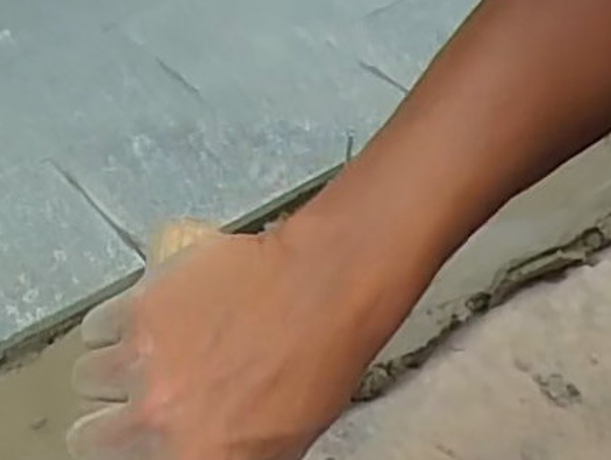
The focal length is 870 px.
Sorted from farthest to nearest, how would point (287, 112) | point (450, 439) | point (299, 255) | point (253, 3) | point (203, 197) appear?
point (253, 3), point (287, 112), point (203, 197), point (450, 439), point (299, 255)

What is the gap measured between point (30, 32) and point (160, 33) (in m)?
0.131

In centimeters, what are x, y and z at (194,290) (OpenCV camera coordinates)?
(-4.1, 2.3, 32.4)

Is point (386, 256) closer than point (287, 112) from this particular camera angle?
Yes

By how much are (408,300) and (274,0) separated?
602 millimetres

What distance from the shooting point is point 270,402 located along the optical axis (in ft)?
1.036

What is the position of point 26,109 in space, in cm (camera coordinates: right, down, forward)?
(-24.9, -10.8, 76.1)

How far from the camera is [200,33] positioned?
83.2cm

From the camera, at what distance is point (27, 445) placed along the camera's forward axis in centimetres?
54.5

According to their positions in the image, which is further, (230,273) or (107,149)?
(107,149)

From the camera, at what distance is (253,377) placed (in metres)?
0.315

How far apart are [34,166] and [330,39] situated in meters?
0.312

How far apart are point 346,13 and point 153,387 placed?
2.063 ft

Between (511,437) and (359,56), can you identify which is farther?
(359,56)

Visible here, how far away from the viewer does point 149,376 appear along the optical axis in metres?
0.305

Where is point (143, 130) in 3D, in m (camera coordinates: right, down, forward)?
(-0.138, -0.085, 0.736)

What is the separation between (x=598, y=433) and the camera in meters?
0.622

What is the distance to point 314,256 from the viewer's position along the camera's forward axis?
33.8 cm

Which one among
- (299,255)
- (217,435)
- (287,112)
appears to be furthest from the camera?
(287,112)

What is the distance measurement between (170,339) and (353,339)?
6.9 centimetres

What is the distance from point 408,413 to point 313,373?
313 millimetres

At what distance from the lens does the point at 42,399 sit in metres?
0.568

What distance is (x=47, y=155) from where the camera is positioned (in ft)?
2.351
